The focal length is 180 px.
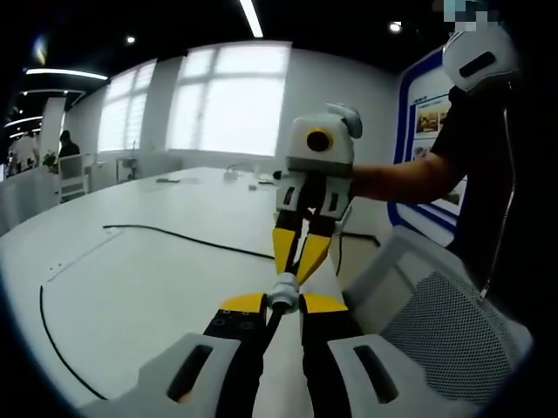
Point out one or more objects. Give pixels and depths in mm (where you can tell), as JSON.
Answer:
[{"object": "gland", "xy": [283, 292], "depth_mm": 115}, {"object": "mesh chair", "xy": [436, 323]}]

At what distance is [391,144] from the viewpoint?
6.550 feet

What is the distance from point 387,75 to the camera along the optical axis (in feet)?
5.61

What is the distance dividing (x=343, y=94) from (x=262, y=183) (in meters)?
1.68

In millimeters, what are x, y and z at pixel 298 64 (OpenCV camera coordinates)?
(218, -1946, 1872)

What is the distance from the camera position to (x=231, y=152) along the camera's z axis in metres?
2.32

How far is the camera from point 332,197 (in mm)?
194

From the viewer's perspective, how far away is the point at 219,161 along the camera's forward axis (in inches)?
92.91

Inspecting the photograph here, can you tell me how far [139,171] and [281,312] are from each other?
11.465 feet

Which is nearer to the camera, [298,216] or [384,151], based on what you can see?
[298,216]

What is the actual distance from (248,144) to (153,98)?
207.4cm

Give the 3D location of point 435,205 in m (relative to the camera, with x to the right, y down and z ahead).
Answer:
(1.283, -0.038, 1.150)

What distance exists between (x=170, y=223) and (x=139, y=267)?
0.24 meters

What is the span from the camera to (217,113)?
7.180 ft

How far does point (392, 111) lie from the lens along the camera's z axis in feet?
6.10

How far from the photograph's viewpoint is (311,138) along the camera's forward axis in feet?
0.59

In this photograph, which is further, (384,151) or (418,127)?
(384,151)

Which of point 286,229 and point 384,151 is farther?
point 384,151
